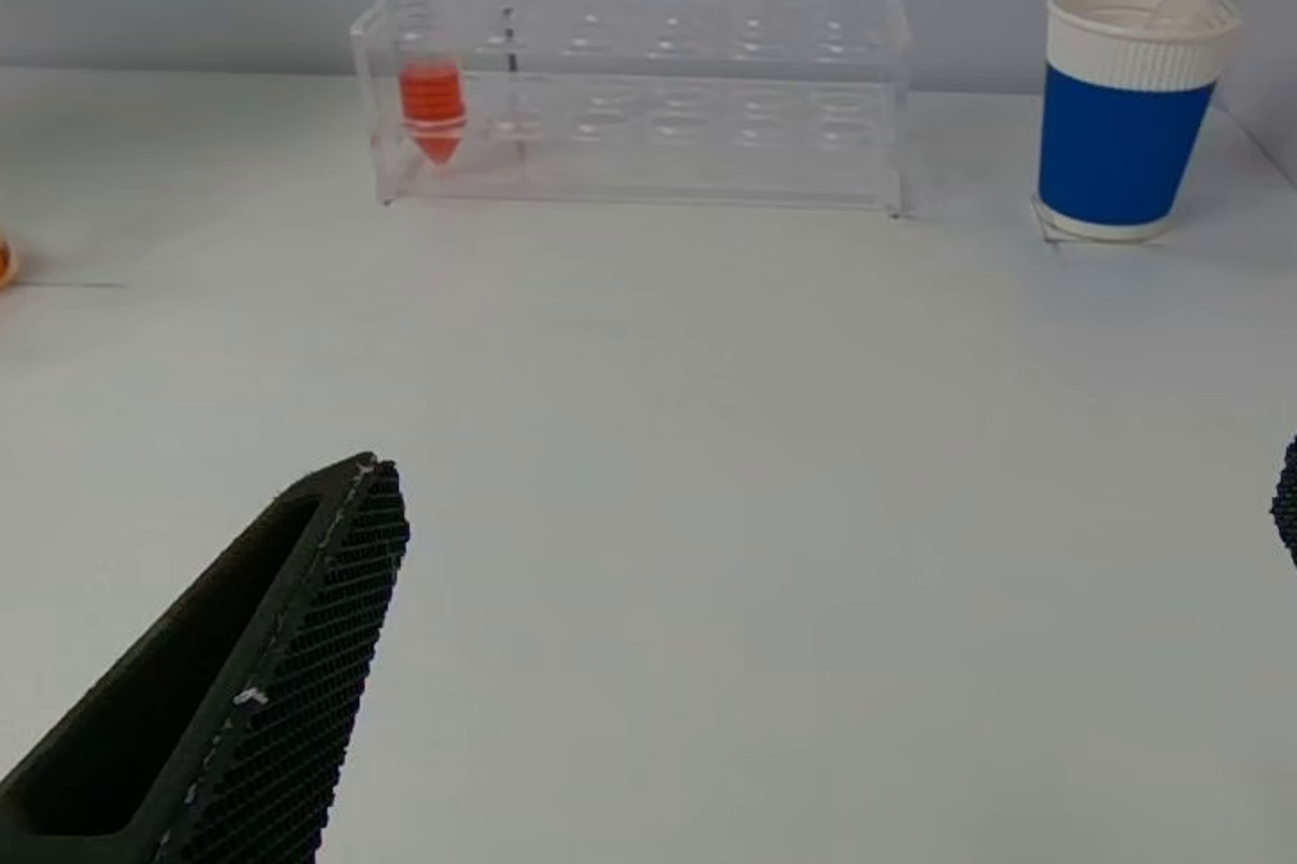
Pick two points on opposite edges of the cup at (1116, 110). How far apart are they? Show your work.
Real size ≈ 6.2 cm
Edge pixels: (1046, 106), (1203, 116)
Size in pixels = sqrt((1203 - 1046)^2 + (116 - 106)^2) = 157 px
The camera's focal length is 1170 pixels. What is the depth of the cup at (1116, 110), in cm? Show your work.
Depth = focal length * real size / size in pixels = 1170 * 6.2 / 157 = 46.2 cm
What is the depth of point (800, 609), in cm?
31.9
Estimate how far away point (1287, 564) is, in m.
0.338
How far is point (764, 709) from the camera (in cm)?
29.0
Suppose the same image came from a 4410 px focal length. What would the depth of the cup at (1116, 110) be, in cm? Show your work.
Depth = focal length * real size / size in pixels = 4410 * 6.2 / 157 = 174.2 cm
